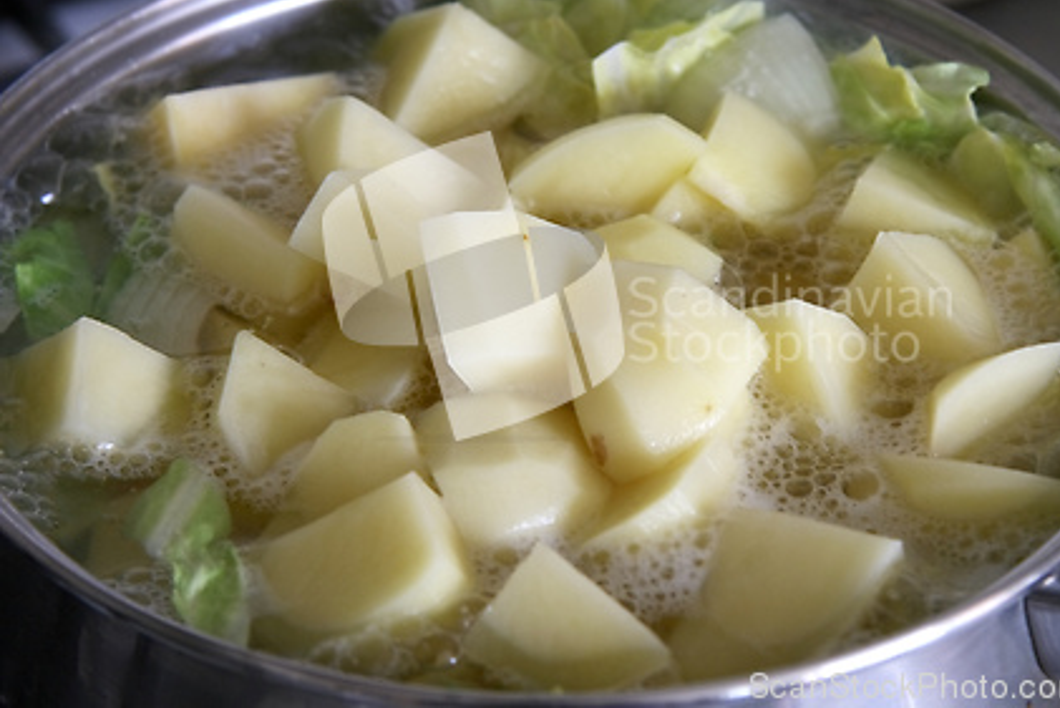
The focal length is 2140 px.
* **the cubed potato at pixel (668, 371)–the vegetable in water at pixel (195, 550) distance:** 0.099 m
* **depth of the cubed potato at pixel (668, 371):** 0.429 m
